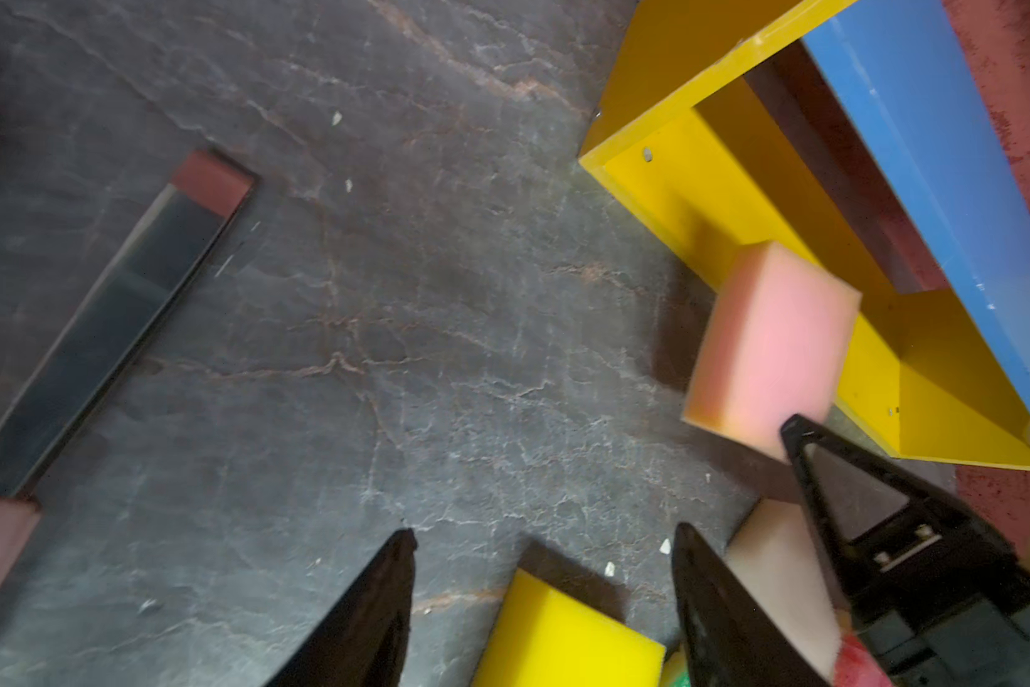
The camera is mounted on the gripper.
In the real world, how wide is the pink sponge, in cm? Answer in JSON.
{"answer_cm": 8}
Which is farther out, the small yellow foam block at (554, 644) or the pink sponge? Answer in JSON.
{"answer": "pink sponge"}
Straight-line distance, the small yellow foam block at (554, 644) to the pink sponge at (780, 327), in cm? Answer in JSON.
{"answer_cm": 18}
